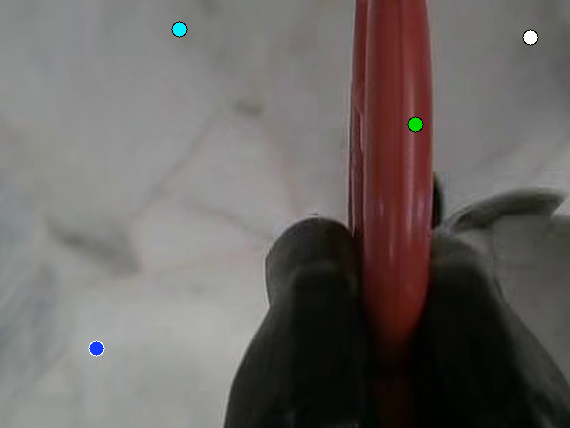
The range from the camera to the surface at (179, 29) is 658mm.
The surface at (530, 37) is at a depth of 614mm.
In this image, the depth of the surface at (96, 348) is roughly 698mm.
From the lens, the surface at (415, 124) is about 65mm away.
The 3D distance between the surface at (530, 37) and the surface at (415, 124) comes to 640mm.
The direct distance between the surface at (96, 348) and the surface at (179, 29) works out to 396mm.
